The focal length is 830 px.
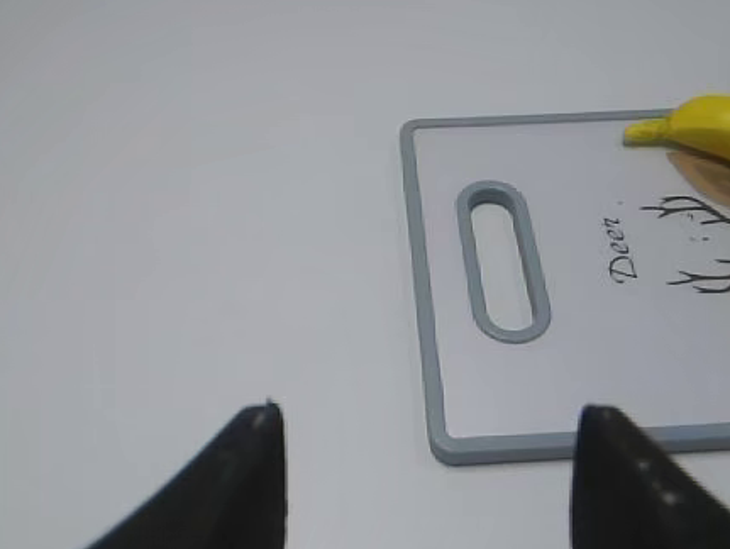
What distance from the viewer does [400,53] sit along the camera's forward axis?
57.8 centimetres

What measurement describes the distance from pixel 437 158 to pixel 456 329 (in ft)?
0.416

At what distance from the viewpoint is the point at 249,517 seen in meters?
0.100

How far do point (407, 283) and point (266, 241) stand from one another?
8.5 cm

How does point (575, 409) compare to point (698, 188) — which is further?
point (698, 188)

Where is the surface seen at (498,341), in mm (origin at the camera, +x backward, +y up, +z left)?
(-415, -34, -67)

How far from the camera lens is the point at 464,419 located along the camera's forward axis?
38.9cm

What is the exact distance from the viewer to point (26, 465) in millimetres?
393

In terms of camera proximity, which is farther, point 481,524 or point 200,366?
point 200,366

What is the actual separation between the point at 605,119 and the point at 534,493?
256 mm

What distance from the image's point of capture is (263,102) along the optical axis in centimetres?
55.0

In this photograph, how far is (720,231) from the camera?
0.452 m

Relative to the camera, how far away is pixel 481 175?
1.612 ft

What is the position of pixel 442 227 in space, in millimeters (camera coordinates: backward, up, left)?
(-466, 26, -44)

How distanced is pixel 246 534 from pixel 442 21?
21.63 inches

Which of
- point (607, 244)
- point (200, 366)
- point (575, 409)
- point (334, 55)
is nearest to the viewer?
point (575, 409)

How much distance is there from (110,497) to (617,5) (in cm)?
47.5

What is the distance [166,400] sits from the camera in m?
0.409

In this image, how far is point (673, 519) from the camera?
0.086 metres

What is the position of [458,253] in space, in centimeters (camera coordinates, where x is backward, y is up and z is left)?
(-45.4, 1.2, -5.1)

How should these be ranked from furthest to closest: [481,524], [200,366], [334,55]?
[334,55] → [200,366] → [481,524]

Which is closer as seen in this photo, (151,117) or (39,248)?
(39,248)

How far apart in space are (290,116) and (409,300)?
0.170 metres
